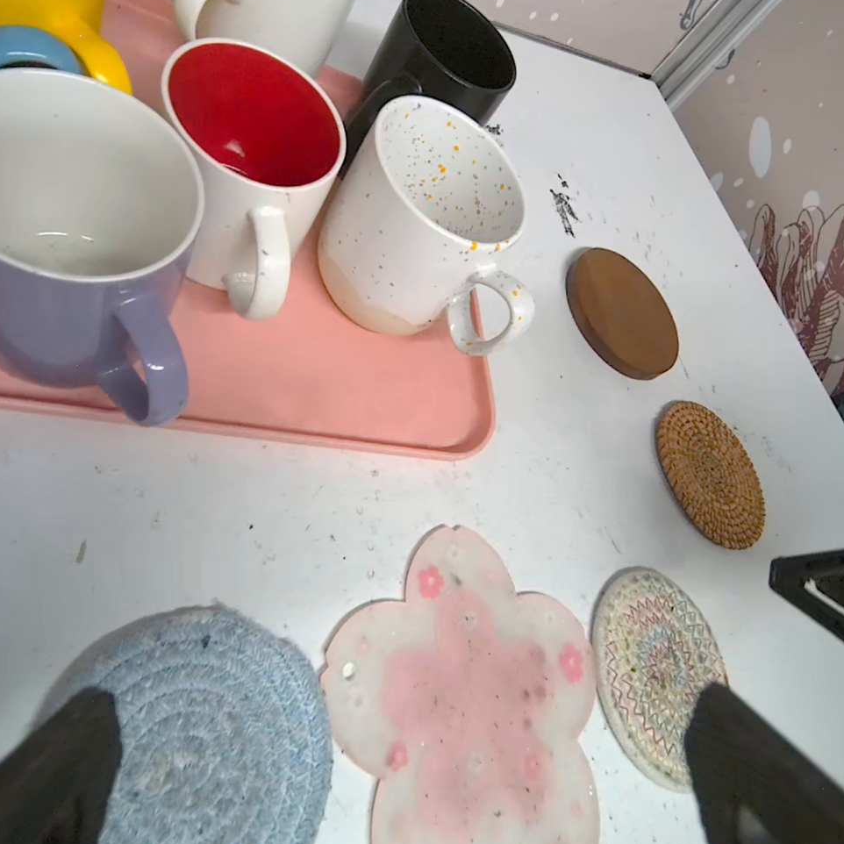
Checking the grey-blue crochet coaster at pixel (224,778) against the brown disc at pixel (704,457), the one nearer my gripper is the grey-blue crochet coaster.
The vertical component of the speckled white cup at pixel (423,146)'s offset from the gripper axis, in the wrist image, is 45 mm up.
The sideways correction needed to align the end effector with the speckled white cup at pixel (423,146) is 18 mm right.
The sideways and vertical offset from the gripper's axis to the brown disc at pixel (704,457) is 234 mm right and 165 mm down.
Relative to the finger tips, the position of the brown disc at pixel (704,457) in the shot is higher.
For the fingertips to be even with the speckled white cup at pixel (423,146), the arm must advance 284 mm.
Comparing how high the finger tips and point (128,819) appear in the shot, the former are higher.
